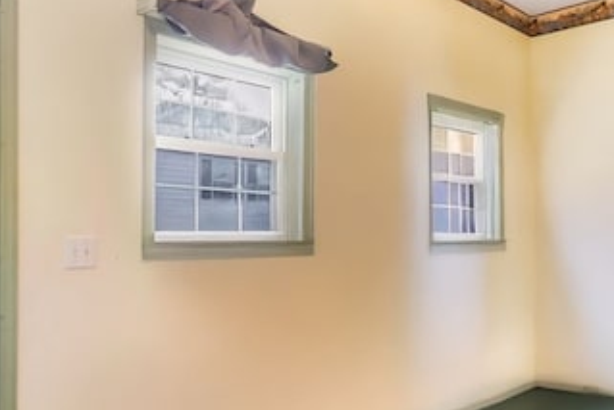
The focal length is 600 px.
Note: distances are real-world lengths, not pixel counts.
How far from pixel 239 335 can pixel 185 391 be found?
0.37 m

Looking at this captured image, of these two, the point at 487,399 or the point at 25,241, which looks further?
the point at 487,399

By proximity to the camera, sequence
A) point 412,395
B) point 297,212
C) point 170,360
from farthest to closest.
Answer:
point 412,395 > point 297,212 > point 170,360

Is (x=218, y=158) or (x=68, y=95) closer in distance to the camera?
(x=68, y=95)

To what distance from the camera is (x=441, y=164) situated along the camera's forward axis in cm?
451

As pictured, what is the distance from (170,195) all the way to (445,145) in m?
2.48

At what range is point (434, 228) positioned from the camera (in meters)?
4.25

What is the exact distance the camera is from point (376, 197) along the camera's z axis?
368cm

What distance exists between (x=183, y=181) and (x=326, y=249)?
0.91m

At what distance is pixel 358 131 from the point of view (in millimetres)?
3592

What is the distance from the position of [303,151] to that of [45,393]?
174 cm

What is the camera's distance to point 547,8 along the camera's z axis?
16.7 ft

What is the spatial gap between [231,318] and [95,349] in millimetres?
692

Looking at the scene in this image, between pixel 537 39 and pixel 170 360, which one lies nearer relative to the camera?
pixel 170 360

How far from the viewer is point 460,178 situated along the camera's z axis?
4.71m

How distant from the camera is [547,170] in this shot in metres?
5.21

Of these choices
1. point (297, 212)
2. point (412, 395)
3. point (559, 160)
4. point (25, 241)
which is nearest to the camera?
point (25, 241)

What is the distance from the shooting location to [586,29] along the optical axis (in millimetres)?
5040

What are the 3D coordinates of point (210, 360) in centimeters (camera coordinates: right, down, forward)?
(-45, 72, 274)

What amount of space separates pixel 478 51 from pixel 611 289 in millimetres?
2165

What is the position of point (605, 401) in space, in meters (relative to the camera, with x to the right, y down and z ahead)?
(2.32, 1.53, 4.68)

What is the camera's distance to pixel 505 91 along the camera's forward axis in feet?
16.5

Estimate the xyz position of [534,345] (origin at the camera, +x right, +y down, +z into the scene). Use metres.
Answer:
(1.95, 1.22, 5.19)
